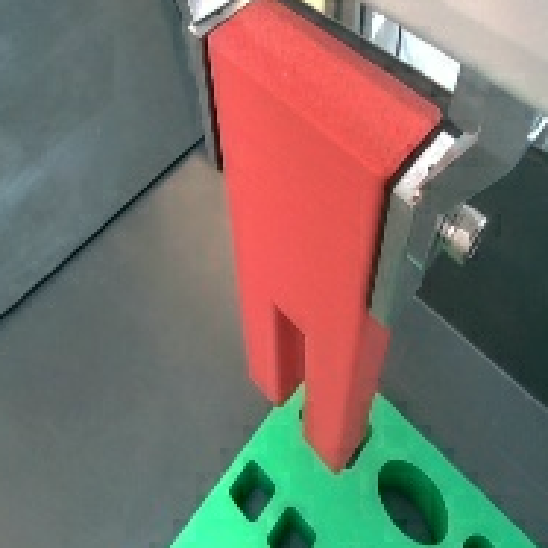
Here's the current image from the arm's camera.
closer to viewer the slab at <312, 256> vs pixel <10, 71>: the slab at <312, 256>
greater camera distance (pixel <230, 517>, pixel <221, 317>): pixel <221, 317>
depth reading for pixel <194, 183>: 21.6 inches
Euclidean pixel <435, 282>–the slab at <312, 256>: 13.1 inches
